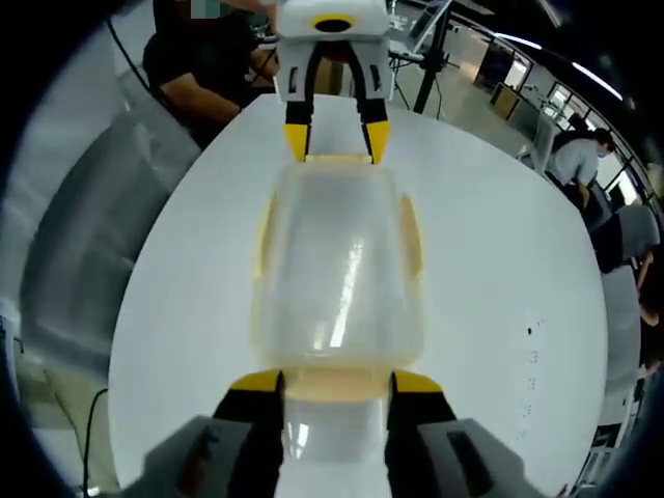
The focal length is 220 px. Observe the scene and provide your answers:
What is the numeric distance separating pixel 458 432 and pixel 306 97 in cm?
23.2

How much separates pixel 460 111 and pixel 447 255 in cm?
317.6

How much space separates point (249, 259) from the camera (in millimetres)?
233

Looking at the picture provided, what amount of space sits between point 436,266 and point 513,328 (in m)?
0.154

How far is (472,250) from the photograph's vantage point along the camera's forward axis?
26.1cm

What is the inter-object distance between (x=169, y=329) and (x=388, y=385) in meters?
0.235

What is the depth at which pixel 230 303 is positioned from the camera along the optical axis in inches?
8.32

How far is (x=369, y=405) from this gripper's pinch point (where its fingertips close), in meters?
0.100

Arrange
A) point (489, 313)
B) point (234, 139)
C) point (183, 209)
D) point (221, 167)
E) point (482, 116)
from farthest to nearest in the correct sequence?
point (482, 116), point (234, 139), point (221, 167), point (183, 209), point (489, 313)

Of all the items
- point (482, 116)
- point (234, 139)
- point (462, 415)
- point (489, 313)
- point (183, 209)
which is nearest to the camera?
point (462, 415)

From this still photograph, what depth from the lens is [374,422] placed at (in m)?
0.173

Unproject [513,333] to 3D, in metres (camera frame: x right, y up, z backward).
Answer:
(0.248, -0.094, -0.215)

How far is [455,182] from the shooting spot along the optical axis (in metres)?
0.316

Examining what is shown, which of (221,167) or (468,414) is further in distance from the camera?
(221,167)

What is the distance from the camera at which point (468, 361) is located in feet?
0.658

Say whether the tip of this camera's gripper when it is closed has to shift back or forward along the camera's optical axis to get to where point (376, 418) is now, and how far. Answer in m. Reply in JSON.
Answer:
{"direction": "forward", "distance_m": 0.047}

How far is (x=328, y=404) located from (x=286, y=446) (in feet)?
0.216

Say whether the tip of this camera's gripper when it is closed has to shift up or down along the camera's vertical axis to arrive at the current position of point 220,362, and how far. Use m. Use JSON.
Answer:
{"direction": "down", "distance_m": 0.044}

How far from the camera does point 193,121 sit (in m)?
0.475

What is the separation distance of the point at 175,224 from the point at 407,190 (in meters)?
0.337

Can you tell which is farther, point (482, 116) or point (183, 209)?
point (482, 116)

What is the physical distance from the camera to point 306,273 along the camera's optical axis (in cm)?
18.8

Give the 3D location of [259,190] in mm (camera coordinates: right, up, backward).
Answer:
(-101, 103, -274)

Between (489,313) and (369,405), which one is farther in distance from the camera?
(489,313)

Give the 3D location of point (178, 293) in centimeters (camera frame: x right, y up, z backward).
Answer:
(-18.2, -3.2, -20.9)

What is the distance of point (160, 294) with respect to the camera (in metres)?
0.205

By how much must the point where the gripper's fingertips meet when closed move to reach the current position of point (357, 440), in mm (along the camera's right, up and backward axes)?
(12, -118, -36)
